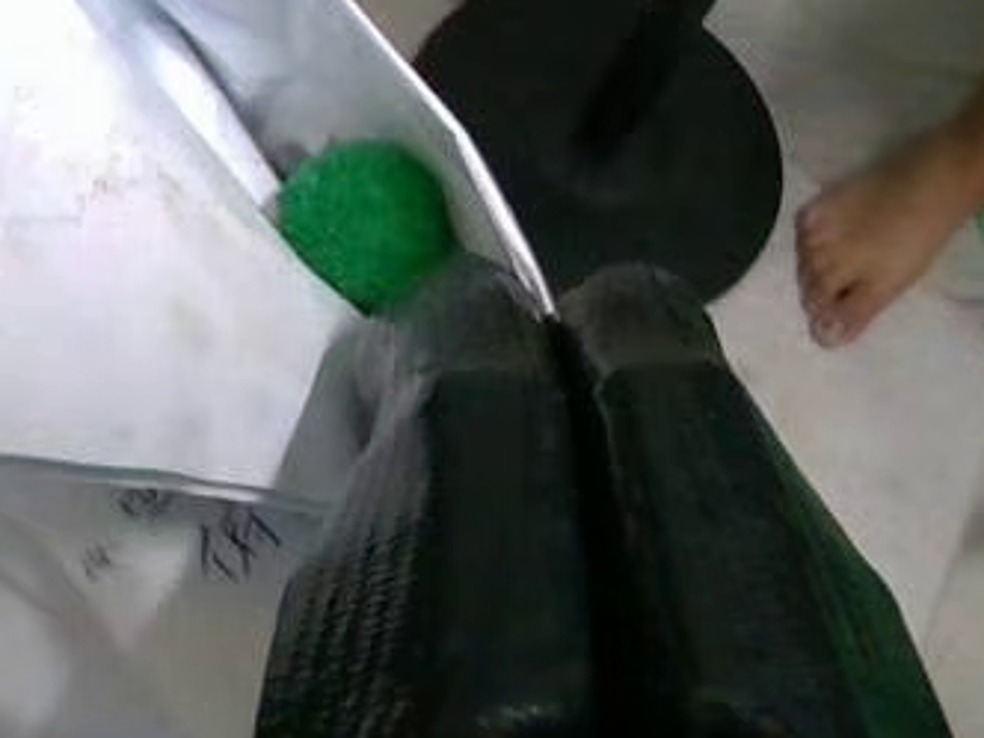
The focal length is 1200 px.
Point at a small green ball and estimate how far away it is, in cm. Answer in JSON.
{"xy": [360, 220], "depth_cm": 11.4}
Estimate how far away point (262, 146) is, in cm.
12.5
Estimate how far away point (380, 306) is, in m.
0.105
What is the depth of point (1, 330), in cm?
10.2
